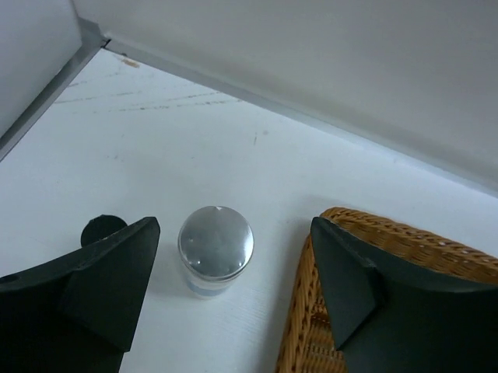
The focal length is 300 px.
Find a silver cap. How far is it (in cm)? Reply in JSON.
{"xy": [215, 237], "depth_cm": 23.2}
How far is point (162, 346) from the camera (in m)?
0.325
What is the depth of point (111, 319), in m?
0.100
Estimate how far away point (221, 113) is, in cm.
47.1
